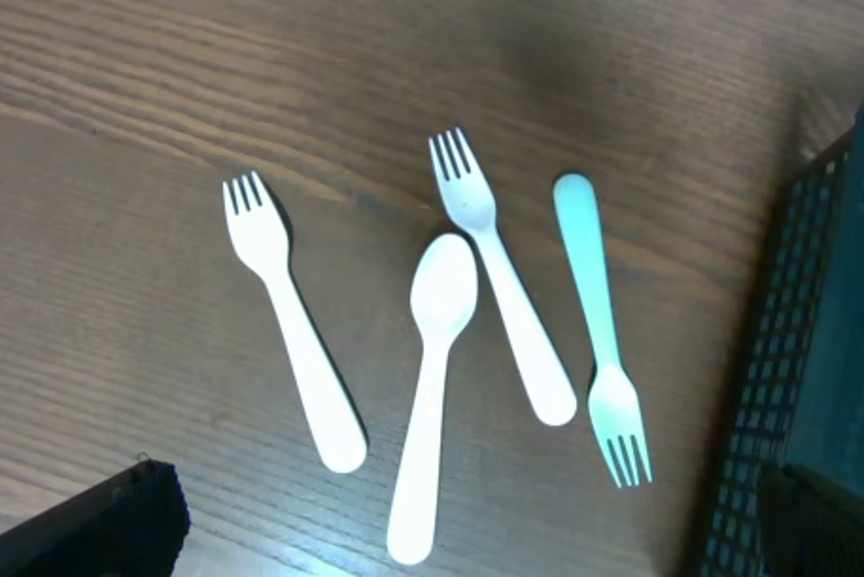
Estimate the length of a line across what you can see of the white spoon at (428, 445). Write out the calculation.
Real span: about 16.0 cm
Opposite edges: (417, 561), (449, 236)
Apparent span = sqrt((449 - 417)^2 + (561 - 236)^2) = 327 px
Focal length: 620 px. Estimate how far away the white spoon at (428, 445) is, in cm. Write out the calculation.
Distance from the camera = focal length * real span / apparent span = 620 * 16.0 / 327 = 30.3 cm
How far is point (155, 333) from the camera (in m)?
0.304
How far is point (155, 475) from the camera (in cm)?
9.0
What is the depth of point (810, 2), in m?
0.361
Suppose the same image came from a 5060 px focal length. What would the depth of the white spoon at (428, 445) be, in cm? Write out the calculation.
Distance from the camera = focal length * real span / apparent span = 5060 * 16.0 / 327 = 247.6 cm
